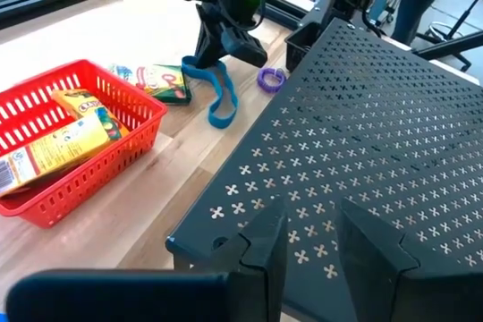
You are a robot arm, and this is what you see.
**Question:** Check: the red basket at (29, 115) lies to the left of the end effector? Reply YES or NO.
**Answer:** YES

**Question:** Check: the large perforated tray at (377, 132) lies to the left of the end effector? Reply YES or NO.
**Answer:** NO

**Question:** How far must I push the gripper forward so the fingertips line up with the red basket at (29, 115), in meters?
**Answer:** approximately 0.181m

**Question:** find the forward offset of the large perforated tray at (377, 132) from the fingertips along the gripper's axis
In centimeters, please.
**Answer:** approximately 12.5cm

